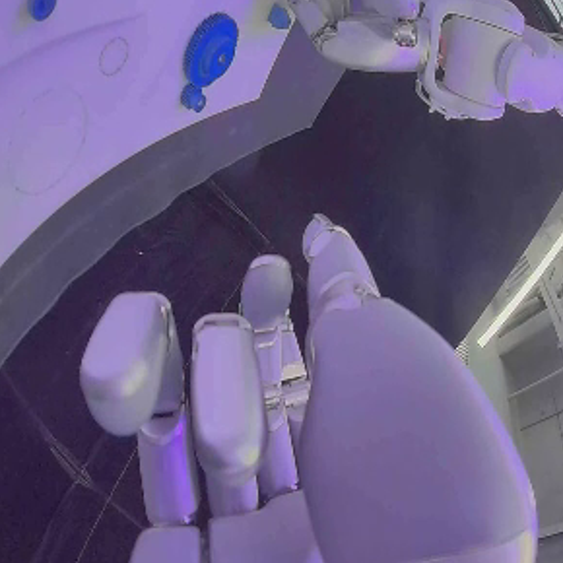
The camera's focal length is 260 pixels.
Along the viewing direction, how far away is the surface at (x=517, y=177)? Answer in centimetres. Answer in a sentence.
From the lens, the surface at (x=517, y=177) is about 88.4 cm away.
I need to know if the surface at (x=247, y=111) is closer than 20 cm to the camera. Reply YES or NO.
NO
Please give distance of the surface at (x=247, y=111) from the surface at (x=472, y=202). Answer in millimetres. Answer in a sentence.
A straight line from the surface at (x=247, y=111) to the surface at (x=472, y=202) would be 1101 mm long.
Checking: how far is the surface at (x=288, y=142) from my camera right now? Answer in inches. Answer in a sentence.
The camera sees the surface at (x=288, y=142) at a depth of 41.5 in.
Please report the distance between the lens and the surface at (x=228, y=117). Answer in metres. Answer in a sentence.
The surface at (x=228, y=117) is at a depth of 0.368 m.
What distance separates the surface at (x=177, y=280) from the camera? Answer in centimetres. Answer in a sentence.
Measured from the camera, the surface at (x=177, y=280) is 86.9 cm away.
